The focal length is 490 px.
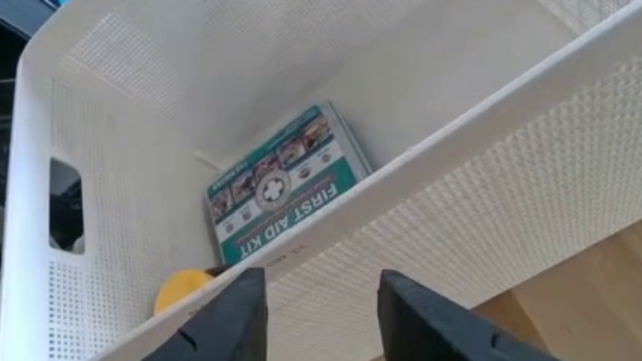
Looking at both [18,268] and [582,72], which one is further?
[18,268]

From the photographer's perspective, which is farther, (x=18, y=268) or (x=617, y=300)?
(x=617, y=300)

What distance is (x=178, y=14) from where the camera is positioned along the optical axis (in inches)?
15.61

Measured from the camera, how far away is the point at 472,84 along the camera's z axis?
1.327 ft

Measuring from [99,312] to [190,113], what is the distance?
220mm

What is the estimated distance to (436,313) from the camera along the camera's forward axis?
0.268ft

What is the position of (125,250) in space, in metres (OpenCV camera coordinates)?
(-0.140, 0.050, 0.336)

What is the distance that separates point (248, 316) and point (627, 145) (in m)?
0.192

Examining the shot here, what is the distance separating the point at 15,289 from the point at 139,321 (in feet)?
0.273

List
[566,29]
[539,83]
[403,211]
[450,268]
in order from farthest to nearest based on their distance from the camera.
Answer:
[566,29] → [450,268] → [403,211] → [539,83]

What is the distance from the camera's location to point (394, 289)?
9.3cm

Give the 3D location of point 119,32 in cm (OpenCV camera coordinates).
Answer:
(-16.5, -12.1, 39.0)

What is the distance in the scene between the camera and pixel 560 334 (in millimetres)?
301

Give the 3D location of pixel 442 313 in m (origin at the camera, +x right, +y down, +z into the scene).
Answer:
(0.020, 0.022, 0.082)

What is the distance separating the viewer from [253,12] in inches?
16.24

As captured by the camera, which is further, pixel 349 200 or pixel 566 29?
pixel 566 29

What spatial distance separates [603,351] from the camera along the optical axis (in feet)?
0.942

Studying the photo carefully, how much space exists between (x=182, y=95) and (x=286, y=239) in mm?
309

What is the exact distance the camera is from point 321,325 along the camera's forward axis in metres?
0.253

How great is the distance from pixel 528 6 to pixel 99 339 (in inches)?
15.73

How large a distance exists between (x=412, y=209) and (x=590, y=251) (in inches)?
7.39

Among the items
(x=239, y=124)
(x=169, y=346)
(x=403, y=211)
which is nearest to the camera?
(x=169, y=346)

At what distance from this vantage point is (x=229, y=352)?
2.58 inches
